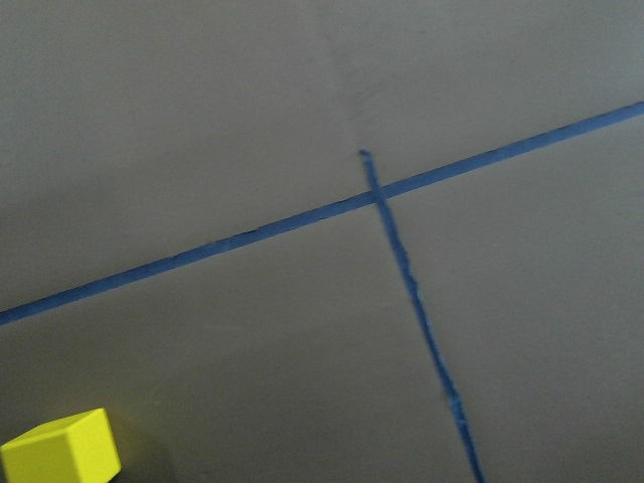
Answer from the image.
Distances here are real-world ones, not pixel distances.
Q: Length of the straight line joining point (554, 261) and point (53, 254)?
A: roughly 350 mm
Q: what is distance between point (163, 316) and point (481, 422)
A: 235 mm or so.
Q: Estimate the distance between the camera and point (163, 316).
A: Depth: 325 mm.
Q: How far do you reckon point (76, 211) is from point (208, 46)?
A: My estimate is 146 mm.
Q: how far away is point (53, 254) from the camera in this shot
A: I'd say 323 mm.
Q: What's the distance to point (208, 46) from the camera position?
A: Point (208, 46) sits about 325 mm away.
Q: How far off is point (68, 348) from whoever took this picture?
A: About 323 mm from the camera.
